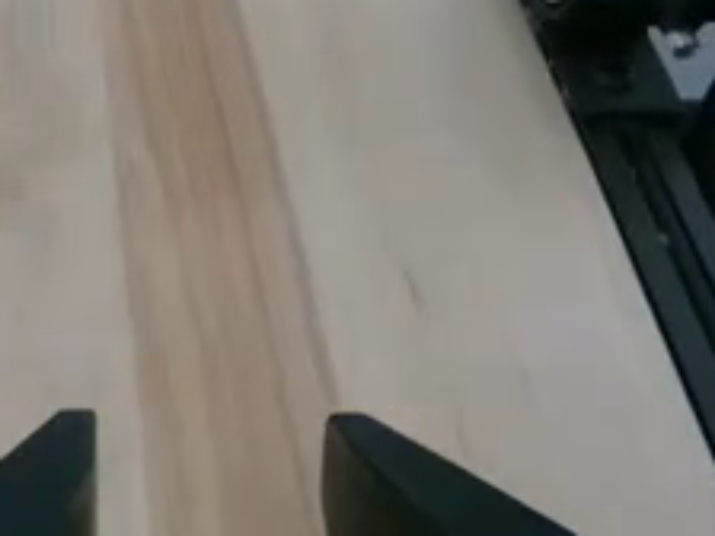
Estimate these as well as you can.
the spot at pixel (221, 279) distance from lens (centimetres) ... 19.0
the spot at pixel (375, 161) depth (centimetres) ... 21.6
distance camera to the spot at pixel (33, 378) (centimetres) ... 16.8
